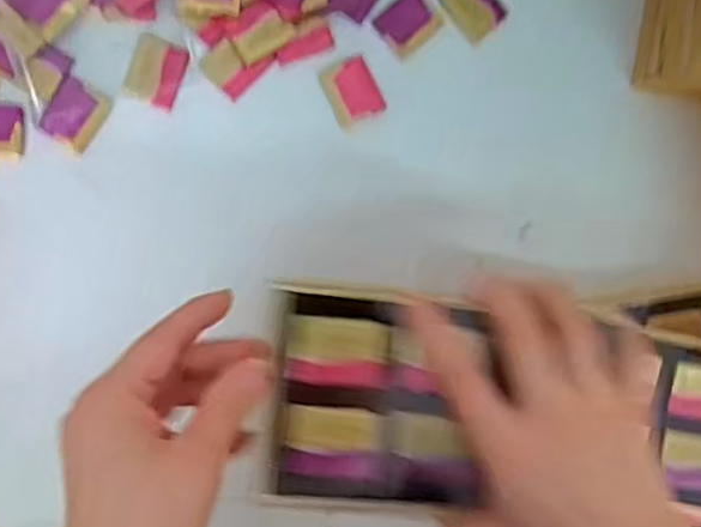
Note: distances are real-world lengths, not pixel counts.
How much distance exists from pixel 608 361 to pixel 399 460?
0.103 meters

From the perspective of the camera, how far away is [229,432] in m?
0.317

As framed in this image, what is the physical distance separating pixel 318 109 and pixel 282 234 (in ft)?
0.283

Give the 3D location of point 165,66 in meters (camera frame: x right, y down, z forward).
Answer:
(-0.117, -0.125, 0.483)

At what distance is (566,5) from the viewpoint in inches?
20.63

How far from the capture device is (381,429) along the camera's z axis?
343mm

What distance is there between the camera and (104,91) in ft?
1.577

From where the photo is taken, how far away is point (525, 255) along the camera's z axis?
20.39 inches

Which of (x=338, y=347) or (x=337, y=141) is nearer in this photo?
(x=338, y=347)

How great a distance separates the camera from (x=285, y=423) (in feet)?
1.137

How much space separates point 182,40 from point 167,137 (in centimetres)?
6.3

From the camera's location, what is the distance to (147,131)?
0.487 metres

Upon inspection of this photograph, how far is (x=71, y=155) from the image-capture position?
47.9cm

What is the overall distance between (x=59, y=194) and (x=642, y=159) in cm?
39.1

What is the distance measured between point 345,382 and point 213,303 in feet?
0.236

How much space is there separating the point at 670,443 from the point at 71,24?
0.453 meters

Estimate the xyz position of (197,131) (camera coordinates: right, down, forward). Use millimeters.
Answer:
(-100, -86, 495)

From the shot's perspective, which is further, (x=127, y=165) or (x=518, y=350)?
(x=127, y=165)

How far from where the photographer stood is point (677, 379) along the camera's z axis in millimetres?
459

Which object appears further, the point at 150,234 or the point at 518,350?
the point at 150,234

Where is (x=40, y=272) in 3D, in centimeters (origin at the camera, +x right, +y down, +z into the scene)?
(-19.7, 0.6, 47.7)
